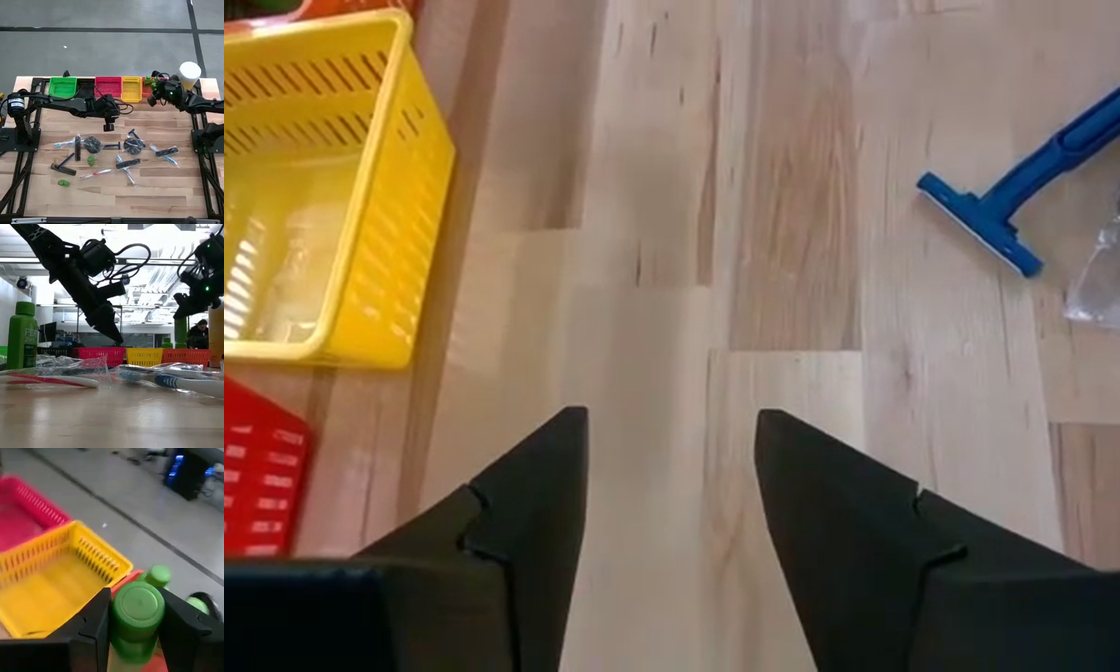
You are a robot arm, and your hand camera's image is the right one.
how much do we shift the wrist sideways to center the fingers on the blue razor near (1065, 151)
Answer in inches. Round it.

About 4 inches to the right.

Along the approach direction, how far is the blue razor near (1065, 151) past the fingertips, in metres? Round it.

0.07 metres in the pointing direction.

